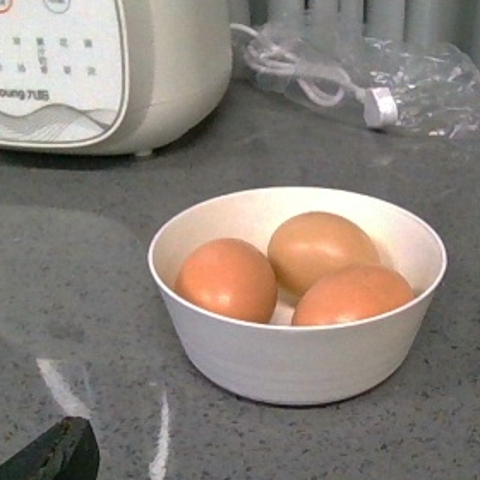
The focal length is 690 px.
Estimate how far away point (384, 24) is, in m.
0.66
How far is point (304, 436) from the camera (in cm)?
25.1
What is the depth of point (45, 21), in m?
0.41
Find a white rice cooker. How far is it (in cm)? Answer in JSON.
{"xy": [59, 4], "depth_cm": 40.2}
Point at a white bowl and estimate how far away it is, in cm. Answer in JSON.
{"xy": [276, 362], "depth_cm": 24.0}
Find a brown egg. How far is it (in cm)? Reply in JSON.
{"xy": [227, 276], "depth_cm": 26.9}
